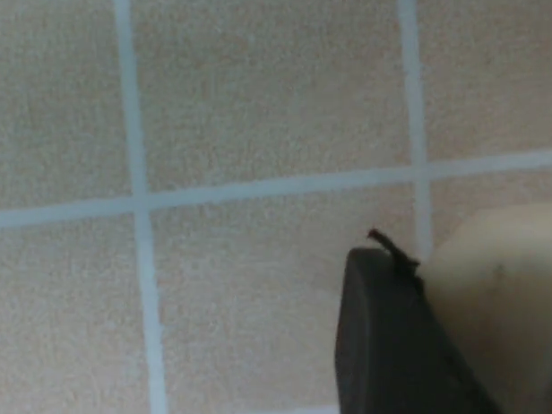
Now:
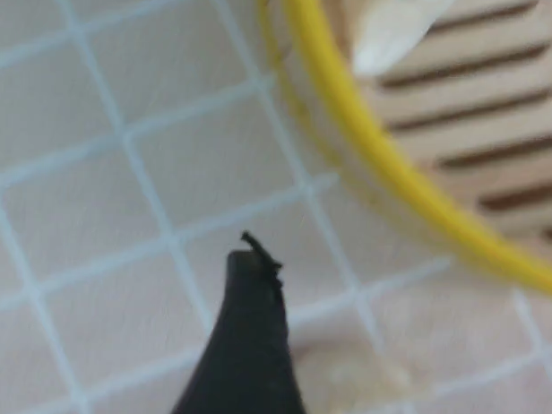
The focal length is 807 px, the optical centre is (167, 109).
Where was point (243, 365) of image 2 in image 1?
on the gripper
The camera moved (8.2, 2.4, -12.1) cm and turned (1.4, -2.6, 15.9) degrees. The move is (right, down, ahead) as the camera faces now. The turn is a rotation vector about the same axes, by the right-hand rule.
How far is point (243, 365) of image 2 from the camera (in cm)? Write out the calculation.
Same point in image 1: it moves with the camera, so can't triangulate
Depth by eye: about 8.7 cm
